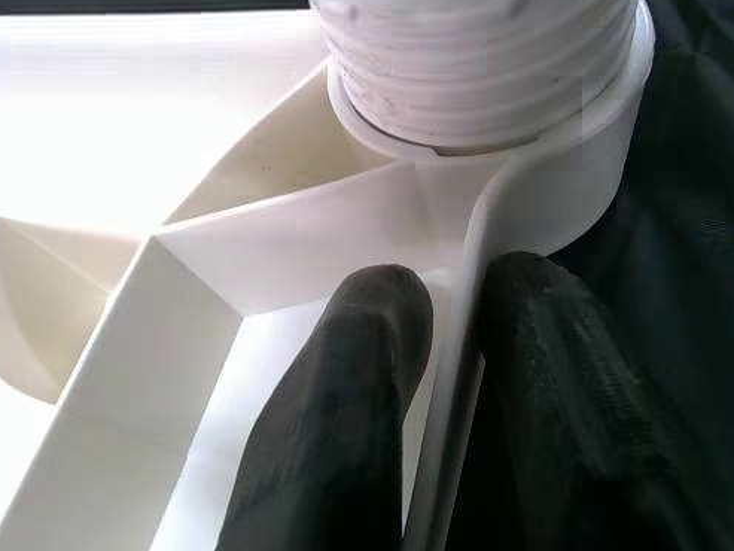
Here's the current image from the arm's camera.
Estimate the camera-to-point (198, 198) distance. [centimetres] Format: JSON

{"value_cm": 14.7}

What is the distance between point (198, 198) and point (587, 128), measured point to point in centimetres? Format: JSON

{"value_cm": 9.2}

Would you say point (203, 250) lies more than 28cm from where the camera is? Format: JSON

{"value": false}

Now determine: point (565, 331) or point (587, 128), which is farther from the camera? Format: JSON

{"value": "point (587, 128)"}

